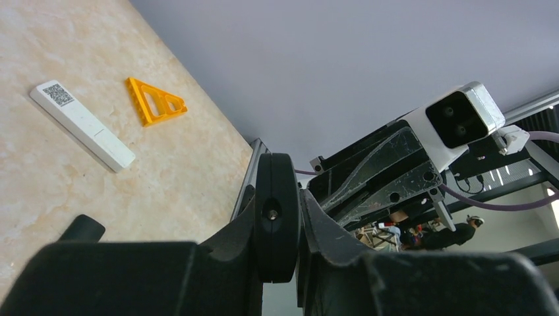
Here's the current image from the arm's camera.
[INFO] the surface at (326, 78) z-depth: 77 cm
[INFO] the surface at (452, 38) z-depth: 69 cm
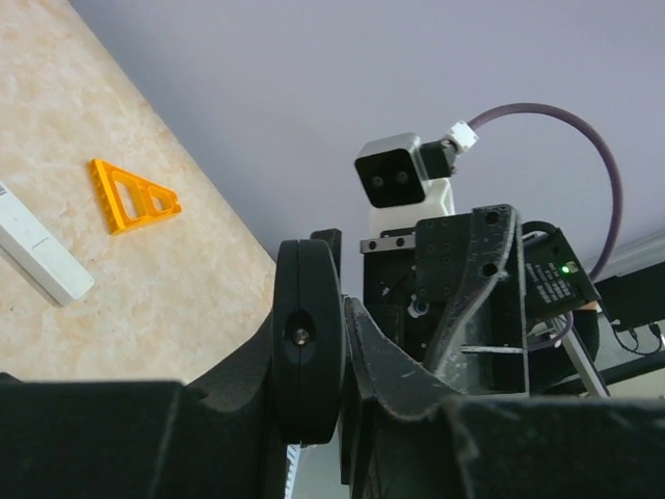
[INFO] the surface at (658, 134) z-depth: 72 cm
[INFO] the surface at (317, 169) z-depth: 79 cm
